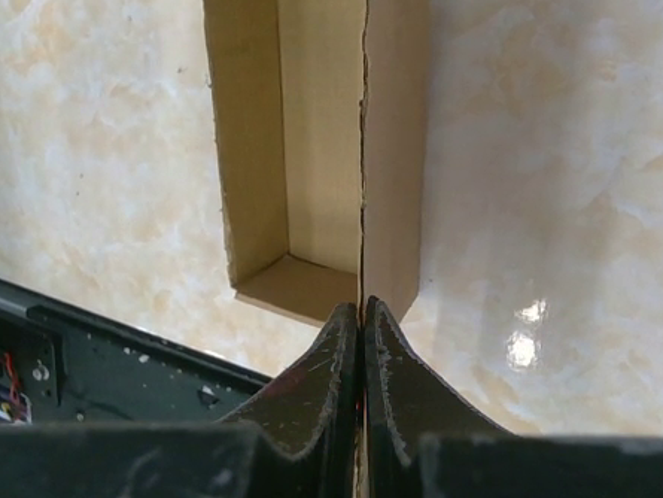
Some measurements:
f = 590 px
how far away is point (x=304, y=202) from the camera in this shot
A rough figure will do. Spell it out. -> three hundred fifty-four millimetres
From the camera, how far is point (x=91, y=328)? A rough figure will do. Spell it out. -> five hundred one millimetres
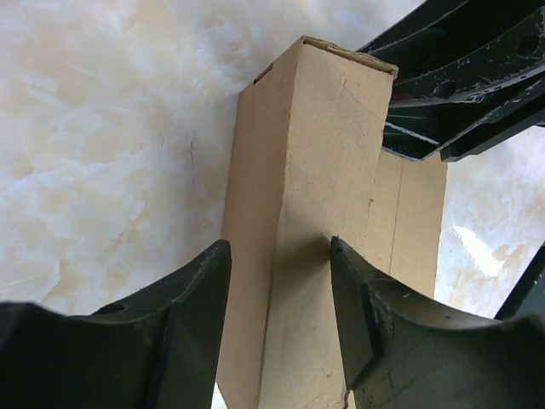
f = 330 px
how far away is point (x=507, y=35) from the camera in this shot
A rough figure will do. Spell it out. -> one hundred thirty millimetres
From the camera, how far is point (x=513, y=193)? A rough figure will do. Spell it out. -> three hundred twenty-eight millimetres
